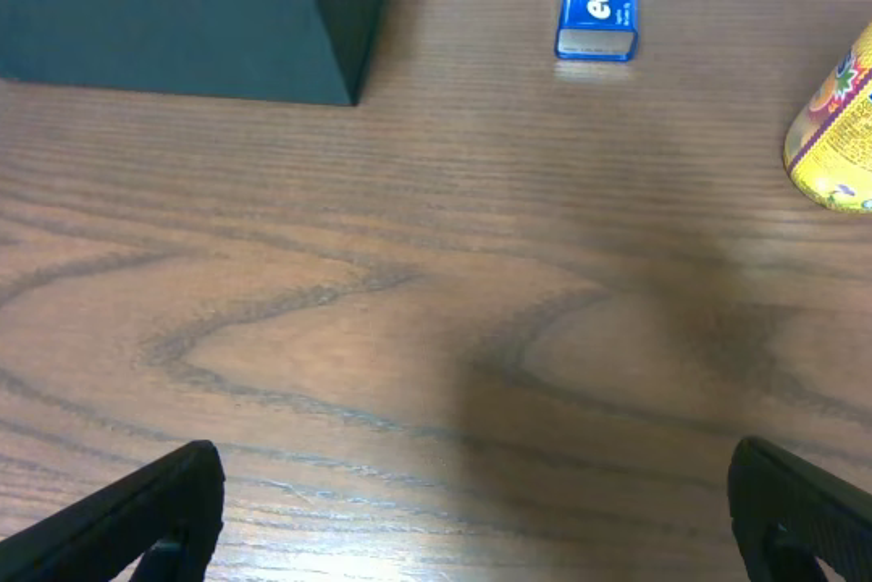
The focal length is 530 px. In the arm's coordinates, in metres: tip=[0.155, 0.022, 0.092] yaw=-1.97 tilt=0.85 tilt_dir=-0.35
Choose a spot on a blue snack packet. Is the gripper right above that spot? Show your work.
Blue snack packet: pixel (596, 34)
Spot straight below the gripper: (483, 502)
Offset right in the picture ≈ 0.055 m
Offset up in the picture ≈ 0.207 m
Picture right, in the arm's axes = (cos(yaw), sin(yaw)) = (cos(-1.97), sin(-1.97)) = (-0.389, -0.921)
Picture up, in the arm's axes = (-sin(yaw), cos(yaw)) = (0.921, -0.389)
Move = offset right × picture right + offset up × picture up = 0.055 × (-0.389, -0.921) + 0.207 × (0.921, -0.389) = (0.169, -0.131) m
Target = tip + move = (0.155, 0.022) + (0.169, -0.131) = (0.324, -0.109) m
Length of the move = √(0.169² + (-0.131)²) = 0.214 m
Lined up (within 0.02 m)? 0.214 ≥ 0.02, so no
